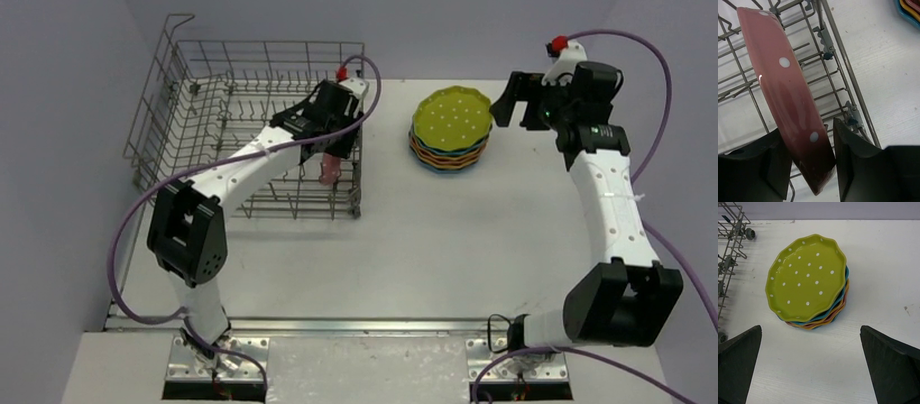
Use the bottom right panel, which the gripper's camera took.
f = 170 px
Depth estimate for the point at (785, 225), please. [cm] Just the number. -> 52.3
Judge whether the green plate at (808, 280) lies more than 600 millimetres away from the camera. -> No.
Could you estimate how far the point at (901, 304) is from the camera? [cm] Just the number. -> 40.5
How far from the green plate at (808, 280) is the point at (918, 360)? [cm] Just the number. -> 30.3
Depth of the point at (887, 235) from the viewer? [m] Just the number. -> 0.459
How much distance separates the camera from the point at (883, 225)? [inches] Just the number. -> 18.4
